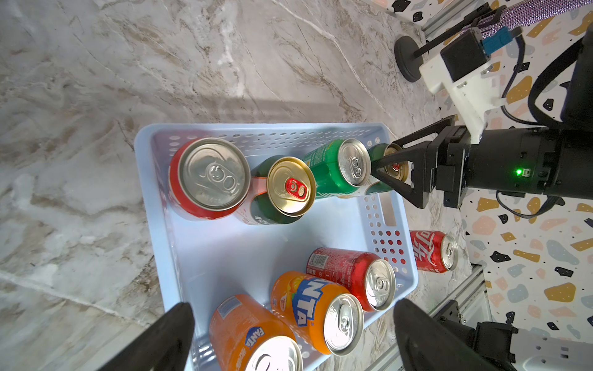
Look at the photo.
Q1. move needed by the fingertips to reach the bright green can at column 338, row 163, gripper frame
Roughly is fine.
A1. 51 mm right, 12 mm up and 157 mm forward from the fingertips.

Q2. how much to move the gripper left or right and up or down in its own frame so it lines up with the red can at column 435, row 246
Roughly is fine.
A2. To line the gripper up with the red can at column 435, row 246 in its own frame, it should move 227 mm right and 132 mm down.

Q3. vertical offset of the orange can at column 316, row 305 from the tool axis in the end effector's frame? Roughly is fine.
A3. The up/down offset of the orange can at column 316, row 305 from the tool axis, in the end effector's frame, is 100 mm down.

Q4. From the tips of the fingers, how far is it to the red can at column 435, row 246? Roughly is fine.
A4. About 328 mm.

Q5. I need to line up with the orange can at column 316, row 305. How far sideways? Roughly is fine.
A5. I'd say 23 mm right.

